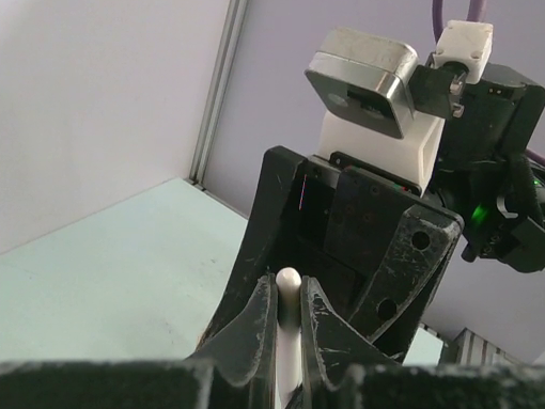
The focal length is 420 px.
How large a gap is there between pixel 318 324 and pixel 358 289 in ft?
0.41

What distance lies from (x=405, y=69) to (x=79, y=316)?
1.977 ft

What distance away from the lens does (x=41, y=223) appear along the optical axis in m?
0.72

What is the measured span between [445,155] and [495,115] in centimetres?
3.5

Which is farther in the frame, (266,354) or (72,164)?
(72,164)

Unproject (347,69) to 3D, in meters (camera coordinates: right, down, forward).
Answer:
(0.032, -0.058, 0.180)

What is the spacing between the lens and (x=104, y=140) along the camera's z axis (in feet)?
2.45

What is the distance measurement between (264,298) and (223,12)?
2.800 feet

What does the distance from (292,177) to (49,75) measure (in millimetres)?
521

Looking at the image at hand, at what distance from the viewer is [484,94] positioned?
227 millimetres

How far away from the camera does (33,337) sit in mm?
572

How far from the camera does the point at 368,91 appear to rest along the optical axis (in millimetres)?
175

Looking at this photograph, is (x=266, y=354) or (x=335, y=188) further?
(x=335, y=188)

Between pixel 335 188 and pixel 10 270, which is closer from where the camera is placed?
pixel 335 188

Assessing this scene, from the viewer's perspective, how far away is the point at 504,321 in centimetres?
82.3

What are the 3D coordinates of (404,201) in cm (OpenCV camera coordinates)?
(6.2, -0.1, 19.4)

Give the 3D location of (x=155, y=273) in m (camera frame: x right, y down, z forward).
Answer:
(-0.203, 0.122, 0.733)

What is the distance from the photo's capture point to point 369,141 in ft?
0.69

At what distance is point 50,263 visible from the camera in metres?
0.68

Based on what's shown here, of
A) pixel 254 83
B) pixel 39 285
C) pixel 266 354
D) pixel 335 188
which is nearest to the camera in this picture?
pixel 266 354

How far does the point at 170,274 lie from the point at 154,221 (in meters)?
0.15

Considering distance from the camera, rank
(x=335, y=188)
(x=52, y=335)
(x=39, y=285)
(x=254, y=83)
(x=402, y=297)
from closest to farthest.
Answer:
(x=402, y=297) < (x=335, y=188) < (x=52, y=335) < (x=39, y=285) < (x=254, y=83)

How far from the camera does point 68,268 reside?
27.00 inches
